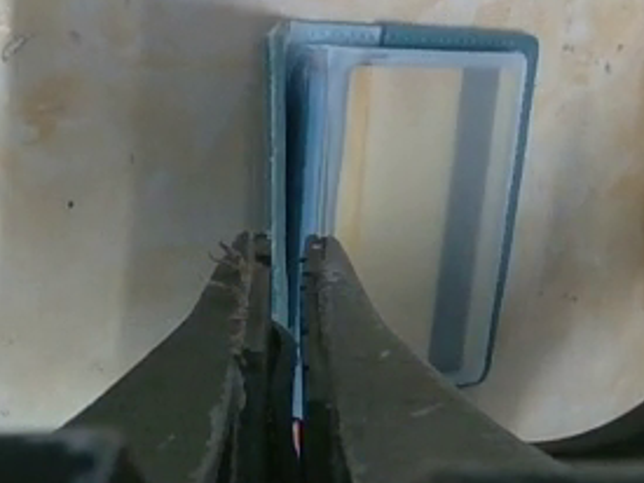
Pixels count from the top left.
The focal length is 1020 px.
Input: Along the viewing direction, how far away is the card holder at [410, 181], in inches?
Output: 10.3 in
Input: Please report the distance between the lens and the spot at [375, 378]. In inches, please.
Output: 3.8 in
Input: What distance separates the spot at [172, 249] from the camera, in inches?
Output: 9.3 in
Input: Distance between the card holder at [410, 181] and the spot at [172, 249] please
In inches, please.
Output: 2.6 in
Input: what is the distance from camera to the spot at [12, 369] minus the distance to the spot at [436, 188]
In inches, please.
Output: -1.9 in
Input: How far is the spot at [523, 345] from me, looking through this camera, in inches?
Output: 12.8 in
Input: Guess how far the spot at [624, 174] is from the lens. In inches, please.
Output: 13.0 in
